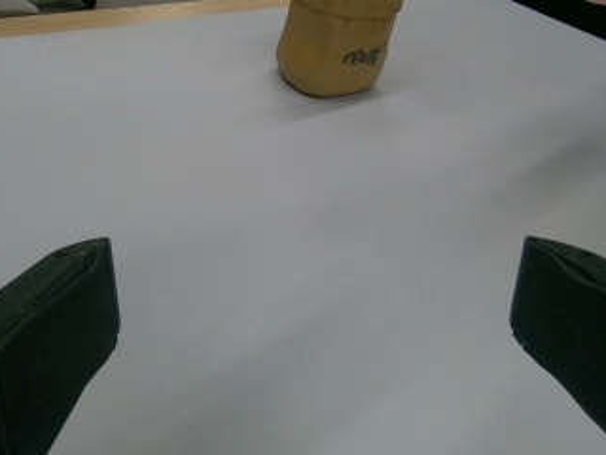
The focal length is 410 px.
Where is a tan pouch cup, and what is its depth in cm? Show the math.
Pixel: (336, 33)
Edges: (277, 48), (387, 48)
Size in pixels = 387 − 277 = 110 px
Real size ≈ 8.2 cm
Depth = focal length × real size ÷ size in pixels = 410 × 8.2 ÷ 110 = 30.6 cm
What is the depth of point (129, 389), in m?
0.15
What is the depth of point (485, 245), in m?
0.22
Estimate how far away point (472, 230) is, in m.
0.23
